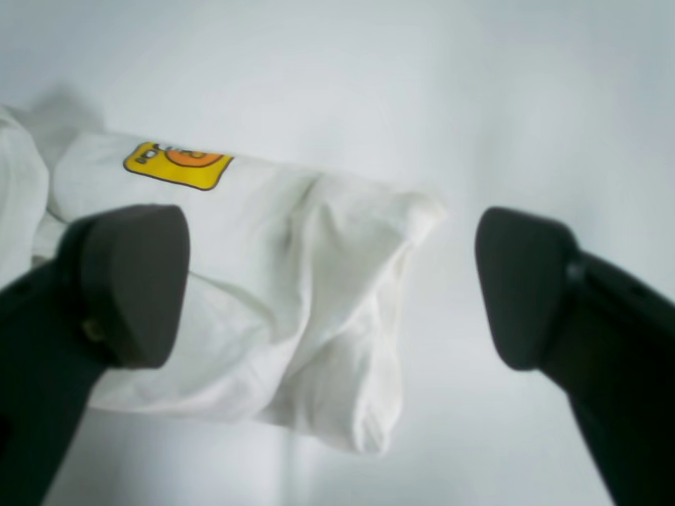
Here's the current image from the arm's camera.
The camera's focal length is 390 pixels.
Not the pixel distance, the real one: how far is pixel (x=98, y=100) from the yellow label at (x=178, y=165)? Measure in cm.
9.8 cm

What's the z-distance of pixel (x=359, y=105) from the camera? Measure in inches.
12.1 in

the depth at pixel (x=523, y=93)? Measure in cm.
30.7 cm

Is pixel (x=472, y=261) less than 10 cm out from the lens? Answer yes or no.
no

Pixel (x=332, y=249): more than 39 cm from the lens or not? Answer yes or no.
no

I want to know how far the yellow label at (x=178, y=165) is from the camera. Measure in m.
0.296 m

